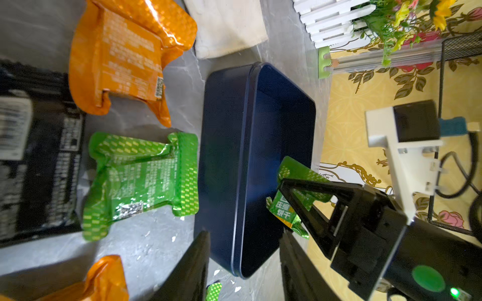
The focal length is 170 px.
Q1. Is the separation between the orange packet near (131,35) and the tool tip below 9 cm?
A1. no

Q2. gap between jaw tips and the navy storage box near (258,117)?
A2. 17.5 cm

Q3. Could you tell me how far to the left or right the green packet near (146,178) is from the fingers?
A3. 6.7 cm left

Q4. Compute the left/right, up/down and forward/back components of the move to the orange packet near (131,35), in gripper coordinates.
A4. 6.8 cm left; 9.8 cm up; 5.8 cm forward

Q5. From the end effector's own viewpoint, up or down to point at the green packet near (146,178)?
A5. up

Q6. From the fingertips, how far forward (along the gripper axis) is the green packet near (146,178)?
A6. 3.3 cm

